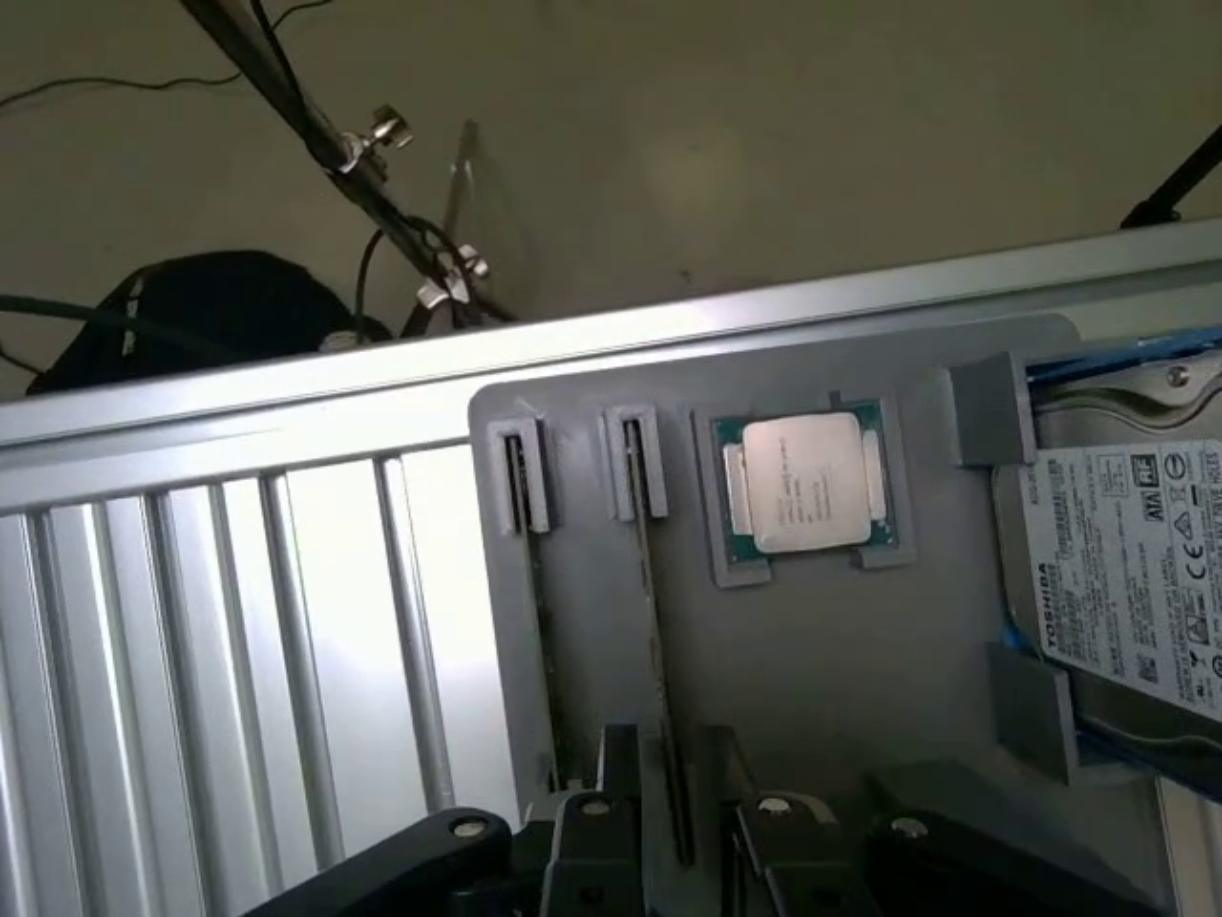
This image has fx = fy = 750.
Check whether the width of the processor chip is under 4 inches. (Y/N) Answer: Y.
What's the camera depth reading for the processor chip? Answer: 9.3 inches.
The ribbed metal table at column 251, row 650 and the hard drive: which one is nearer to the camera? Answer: The hard drive.
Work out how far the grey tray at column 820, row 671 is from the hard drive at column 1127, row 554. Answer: 3.9 inches.
